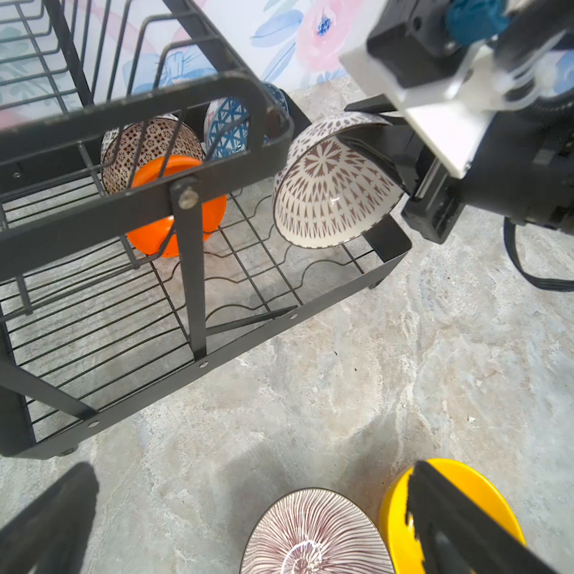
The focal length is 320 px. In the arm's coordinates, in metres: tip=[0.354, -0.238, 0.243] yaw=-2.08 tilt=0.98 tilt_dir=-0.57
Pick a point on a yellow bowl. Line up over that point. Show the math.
Yellow bowl: at (405, 548)
Where the gripper would land: (227, 484)
Gap right in the picture ≈ 0.152 m
Gap up in the picture ≈ -0.047 m
Picture right, in the arm's axes = (cos(yaw), sin(yaw)) = (cos(-2.08), sin(-2.08)) = (-0.487, -0.873)
Picture up, in the arm's axes = (-sin(yaw), cos(yaw)) = (0.873, -0.487)
Move = gap right × picture right + gap up × picture up = 0.152 × (-0.487, -0.873) + (-0.047) × (0.873, -0.487) = (-0.115, -0.110) m
Target = tip + move = (0.354, -0.238) + (-0.115, -0.110) = (0.239, -0.348) m
Length of the move = √((-0.115)² + (-0.110)²) = 0.159 m
Lined up to begin with (within 0.02 m)? 0.159 ≥ 0.02, so no
